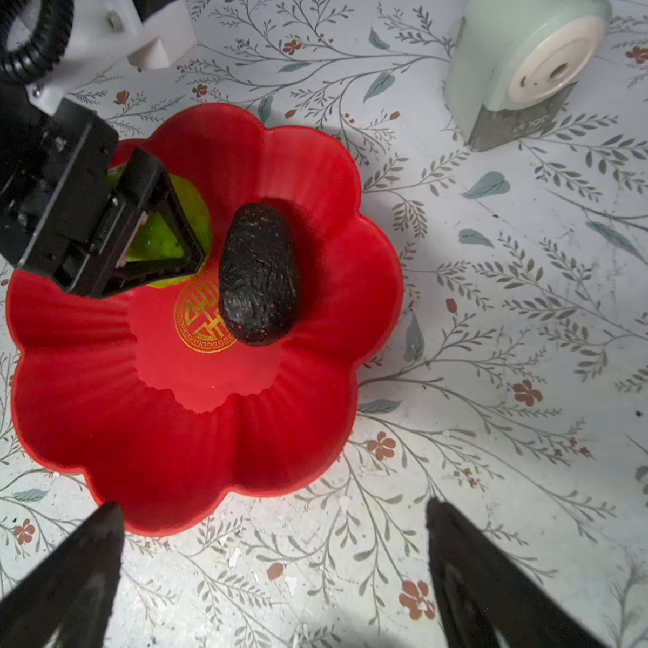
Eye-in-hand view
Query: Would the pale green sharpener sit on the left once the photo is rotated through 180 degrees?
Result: Yes
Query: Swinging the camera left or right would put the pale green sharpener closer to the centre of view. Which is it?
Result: Right
